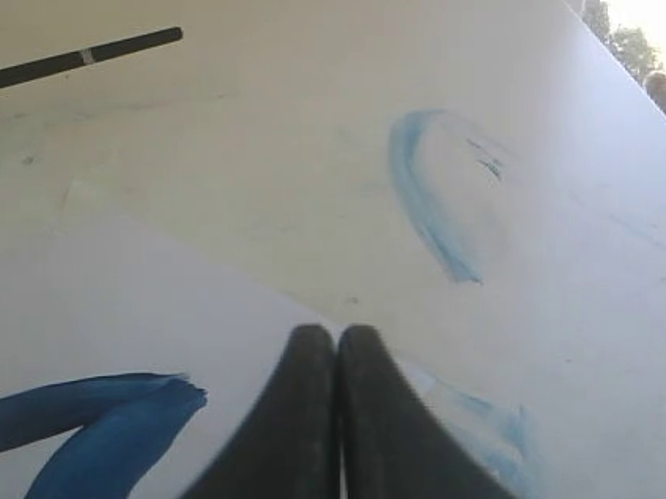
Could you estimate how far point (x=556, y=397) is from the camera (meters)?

Its depth is about 0.321 m.

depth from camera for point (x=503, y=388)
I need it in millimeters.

I'd estimate 324 mm.

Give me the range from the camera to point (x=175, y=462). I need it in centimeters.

Close to 29.4 cm.

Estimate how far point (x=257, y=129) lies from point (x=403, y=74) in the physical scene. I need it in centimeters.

Close to 12.0 cm.

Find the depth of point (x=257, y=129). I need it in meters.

Close to 0.468 m.

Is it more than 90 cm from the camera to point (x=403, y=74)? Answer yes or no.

no

